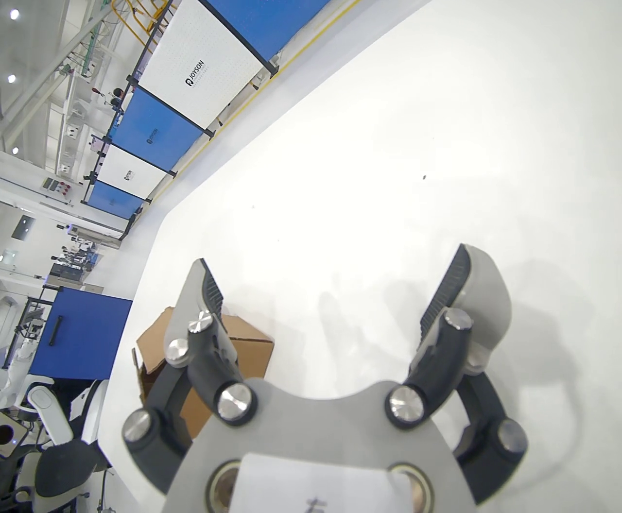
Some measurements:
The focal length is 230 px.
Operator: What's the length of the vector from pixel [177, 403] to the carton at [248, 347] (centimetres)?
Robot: 13.3 centimetres
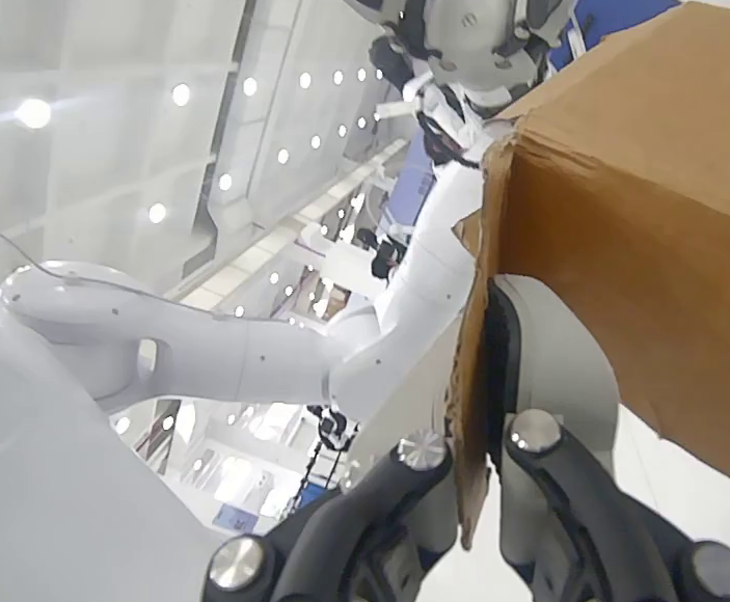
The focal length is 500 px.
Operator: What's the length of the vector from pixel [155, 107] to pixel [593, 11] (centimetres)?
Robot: 512.4 centimetres
